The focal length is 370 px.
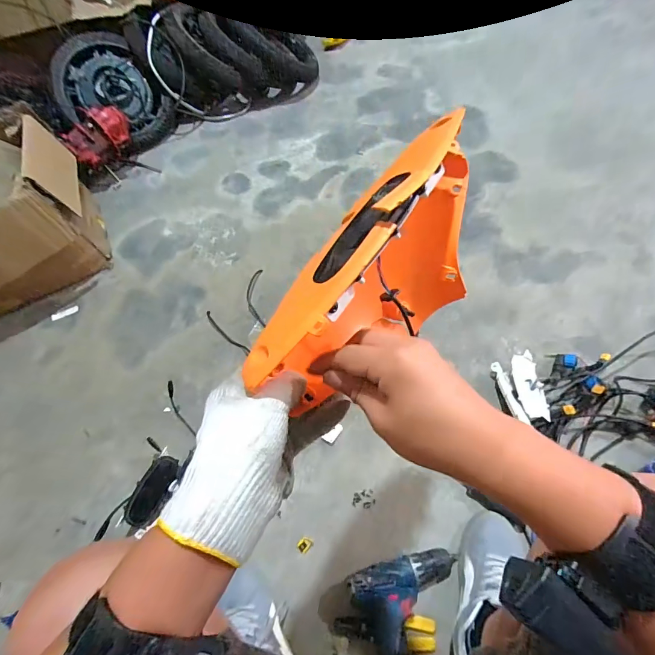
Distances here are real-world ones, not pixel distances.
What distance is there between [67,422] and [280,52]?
141.5 centimetres

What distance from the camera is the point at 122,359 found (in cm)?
90.6

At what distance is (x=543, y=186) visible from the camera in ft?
3.54

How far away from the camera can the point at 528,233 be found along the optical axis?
100.1 cm

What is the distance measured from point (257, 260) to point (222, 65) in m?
0.81

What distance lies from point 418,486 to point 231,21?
5.099 feet

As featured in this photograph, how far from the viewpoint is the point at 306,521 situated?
2.271ft

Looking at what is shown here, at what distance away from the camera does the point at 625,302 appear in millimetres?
879

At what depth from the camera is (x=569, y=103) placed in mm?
1247

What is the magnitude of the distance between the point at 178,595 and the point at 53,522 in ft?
2.44

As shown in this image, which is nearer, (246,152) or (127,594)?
(127,594)

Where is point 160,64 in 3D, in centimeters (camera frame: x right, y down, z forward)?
(-55.5, -87.4, 122.4)

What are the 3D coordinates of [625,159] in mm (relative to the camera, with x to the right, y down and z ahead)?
(897, -506, 1112)

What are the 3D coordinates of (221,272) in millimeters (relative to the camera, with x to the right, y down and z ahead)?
(-294, -152, 1025)

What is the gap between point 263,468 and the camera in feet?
0.80

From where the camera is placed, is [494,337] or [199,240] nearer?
[494,337]

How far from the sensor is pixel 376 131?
1241 millimetres

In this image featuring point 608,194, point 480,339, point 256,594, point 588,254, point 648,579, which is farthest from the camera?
point 608,194

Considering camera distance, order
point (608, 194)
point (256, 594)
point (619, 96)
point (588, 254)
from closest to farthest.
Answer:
point (256, 594), point (588, 254), point (608, 194), point (619, 96)

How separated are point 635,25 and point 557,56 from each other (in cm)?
55.4

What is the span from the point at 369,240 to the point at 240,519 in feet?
0.67

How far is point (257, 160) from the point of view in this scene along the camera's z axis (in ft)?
4.06

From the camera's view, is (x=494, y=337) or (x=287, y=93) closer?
(x=494, y=337)
